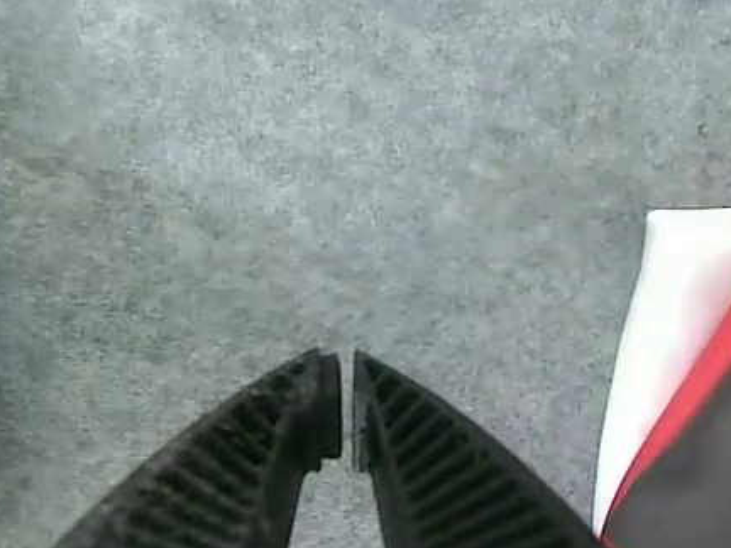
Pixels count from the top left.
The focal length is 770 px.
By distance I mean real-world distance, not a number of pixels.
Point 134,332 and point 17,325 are 3.6 cm apart.
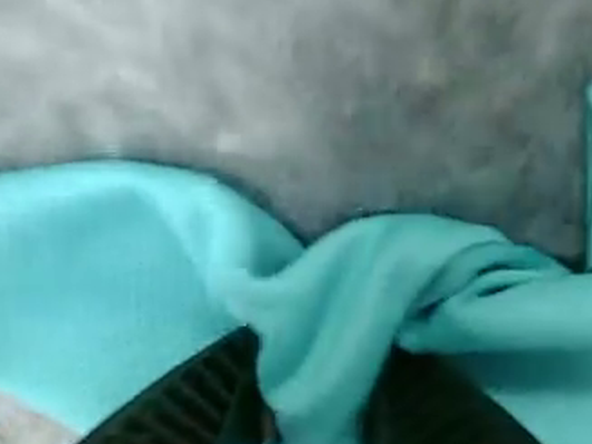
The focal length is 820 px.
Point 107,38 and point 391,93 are 2.9 cm apart.
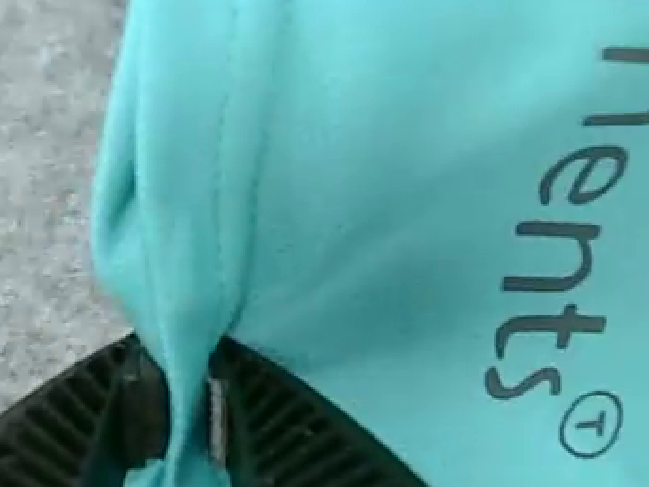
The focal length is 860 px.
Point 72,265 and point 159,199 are 2.9 cm apart.
